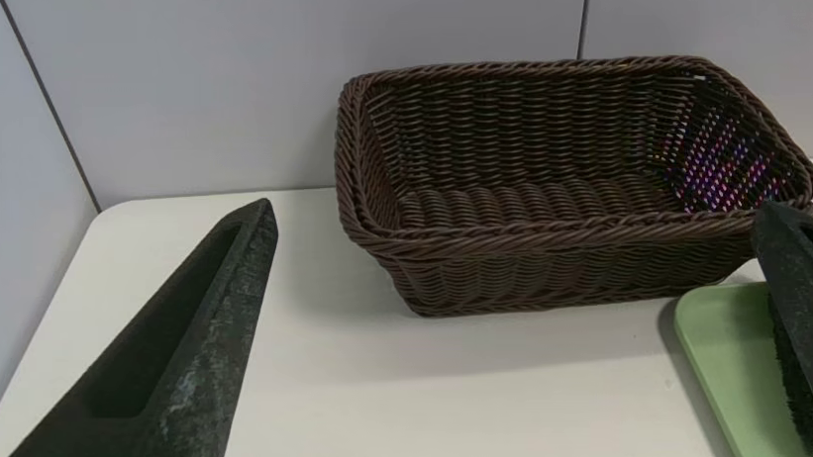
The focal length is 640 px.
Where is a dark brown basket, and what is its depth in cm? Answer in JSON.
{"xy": [553, 183], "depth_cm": 53.8}
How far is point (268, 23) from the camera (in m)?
0.45
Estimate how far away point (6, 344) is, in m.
0.41
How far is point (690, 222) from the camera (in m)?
0.36
